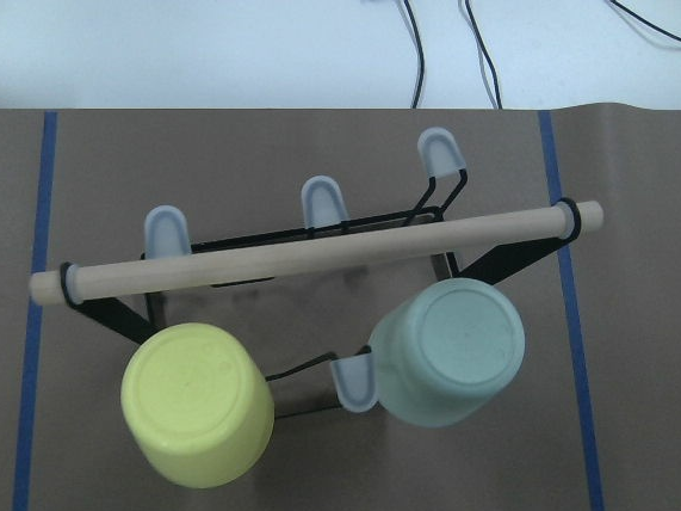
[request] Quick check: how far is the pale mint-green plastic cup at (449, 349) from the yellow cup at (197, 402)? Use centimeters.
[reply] Approx. 11.6 centimetres
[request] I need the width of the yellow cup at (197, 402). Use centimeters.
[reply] Approx. 5.9 centimetres
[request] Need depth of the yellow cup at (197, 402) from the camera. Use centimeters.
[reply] Approx. 23.8 centimetres
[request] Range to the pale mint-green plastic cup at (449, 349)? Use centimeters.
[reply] Approx. 25.7 centimetres
